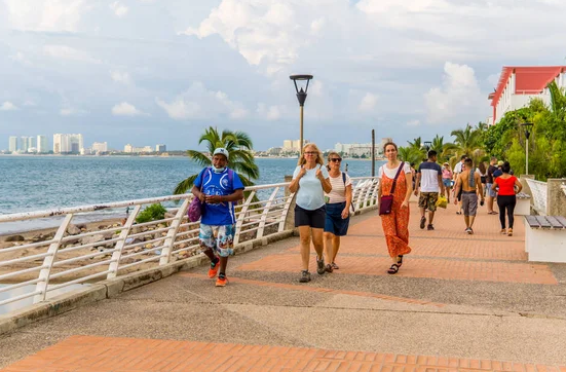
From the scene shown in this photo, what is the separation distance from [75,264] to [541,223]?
1827 cm

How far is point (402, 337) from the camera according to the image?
599 centimetres

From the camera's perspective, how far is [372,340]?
5.89m

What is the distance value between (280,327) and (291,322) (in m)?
0.23

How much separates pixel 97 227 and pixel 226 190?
123ft

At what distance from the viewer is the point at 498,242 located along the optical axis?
13.8m

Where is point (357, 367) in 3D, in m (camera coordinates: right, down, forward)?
(0.56, 1.35, 5.13)

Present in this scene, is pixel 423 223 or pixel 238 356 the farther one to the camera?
pixel 423 223

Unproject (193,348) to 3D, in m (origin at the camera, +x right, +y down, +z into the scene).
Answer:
(-0.74, 1.34, 5.66)

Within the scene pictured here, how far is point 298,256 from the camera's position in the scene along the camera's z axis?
36.8 ft

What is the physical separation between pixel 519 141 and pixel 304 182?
39219 millimetres

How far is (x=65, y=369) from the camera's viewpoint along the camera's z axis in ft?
16.8

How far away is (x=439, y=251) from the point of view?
40.2 ft

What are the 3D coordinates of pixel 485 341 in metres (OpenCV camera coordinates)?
(1.72, 1.32, 5.86)

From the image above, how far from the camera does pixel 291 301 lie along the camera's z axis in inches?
296

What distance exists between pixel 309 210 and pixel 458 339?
3.20 meters

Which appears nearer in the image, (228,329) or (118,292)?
(228,329)

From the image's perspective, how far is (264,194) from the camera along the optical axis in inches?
2652

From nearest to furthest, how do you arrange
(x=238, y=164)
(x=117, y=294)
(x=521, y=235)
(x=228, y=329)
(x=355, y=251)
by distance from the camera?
1. (x=228, y=329)
2. (x=117, y=294)
3. (x=355, y=251)
4. (x=521, y=235)
5. (x=238, y=164)

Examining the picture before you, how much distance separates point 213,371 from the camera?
504 centimetres

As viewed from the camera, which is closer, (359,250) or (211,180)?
(211,180)

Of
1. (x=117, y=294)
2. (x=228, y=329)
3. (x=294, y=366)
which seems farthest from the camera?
(x=117, y=294)

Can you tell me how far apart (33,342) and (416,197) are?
1046 inches
